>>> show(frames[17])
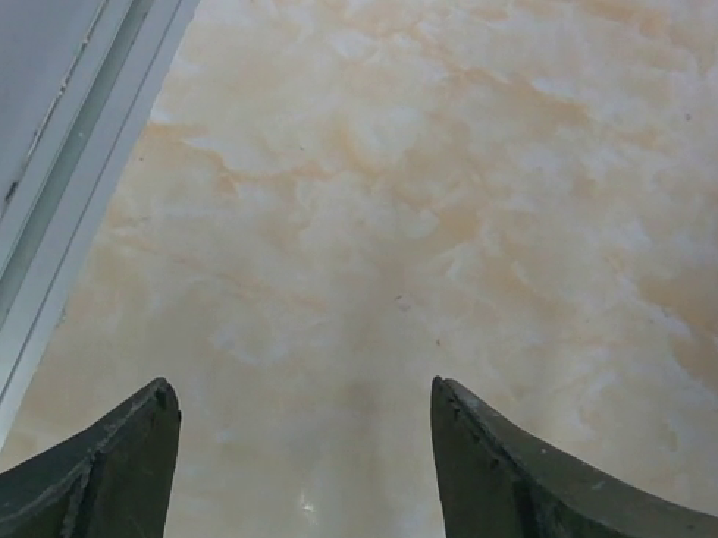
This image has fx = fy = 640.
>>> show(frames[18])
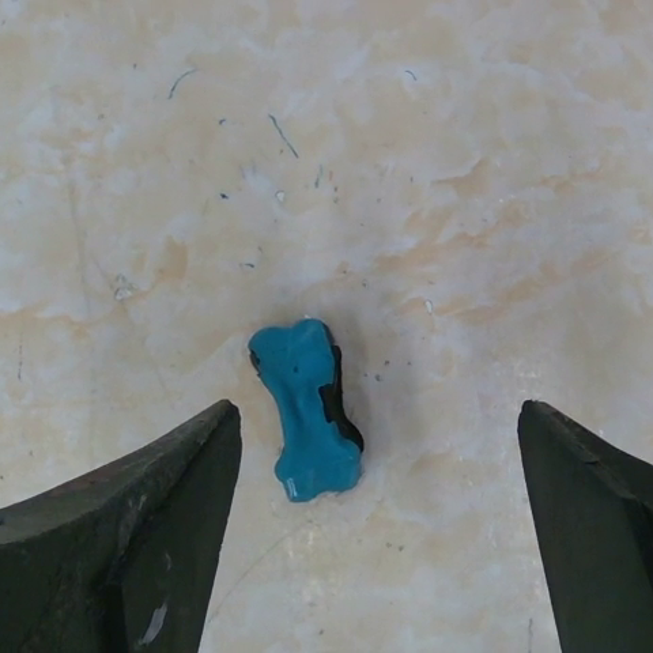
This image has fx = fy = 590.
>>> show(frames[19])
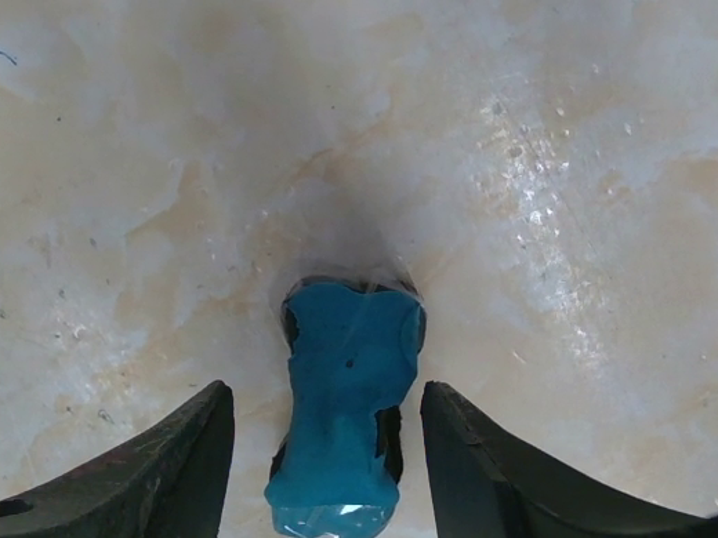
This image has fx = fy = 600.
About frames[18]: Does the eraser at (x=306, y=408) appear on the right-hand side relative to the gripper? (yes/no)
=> no
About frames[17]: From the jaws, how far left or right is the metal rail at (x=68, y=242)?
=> My estimate is 8.0 cm to the left.
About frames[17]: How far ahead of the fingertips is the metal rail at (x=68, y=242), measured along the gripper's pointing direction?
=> Approx. 7.5 cm.
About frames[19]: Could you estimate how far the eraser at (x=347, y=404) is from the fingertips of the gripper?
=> Something like 0.7 cm.
